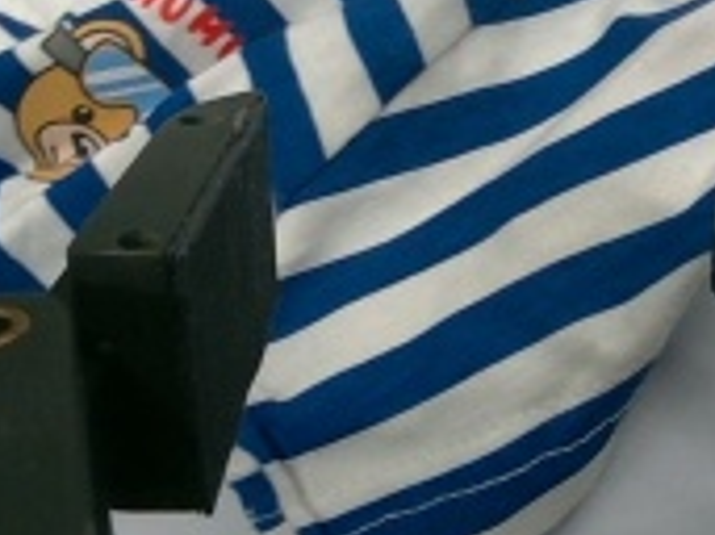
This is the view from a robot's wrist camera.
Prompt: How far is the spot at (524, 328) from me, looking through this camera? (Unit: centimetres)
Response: About 13.2 cm from the camera.

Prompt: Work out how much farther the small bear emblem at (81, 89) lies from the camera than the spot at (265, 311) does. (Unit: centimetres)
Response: 5.9 cm.

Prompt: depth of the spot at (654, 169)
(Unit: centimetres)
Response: The spot at (654, 169) sits about 12.1 cm away.

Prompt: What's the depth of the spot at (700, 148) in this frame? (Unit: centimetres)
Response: The camera is 11.8 cm from the spot at (700, 148).

